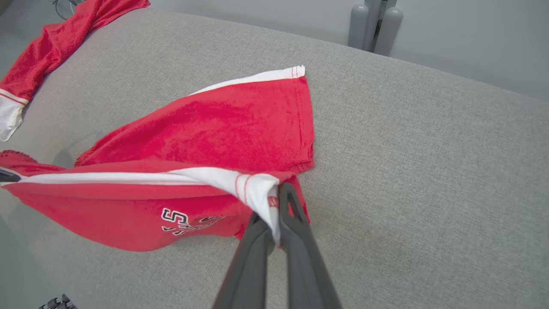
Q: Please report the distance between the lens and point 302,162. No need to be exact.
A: 9 inches
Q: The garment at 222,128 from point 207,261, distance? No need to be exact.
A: 6 inches
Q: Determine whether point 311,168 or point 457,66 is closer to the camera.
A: point 311,168
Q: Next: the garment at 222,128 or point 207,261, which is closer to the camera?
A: point 207,261
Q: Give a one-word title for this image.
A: Laundry
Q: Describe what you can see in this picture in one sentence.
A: My gripper is holding up part of a red cloth item with white trim over a grey surface, with another piece of red and white fabric at the upper left.
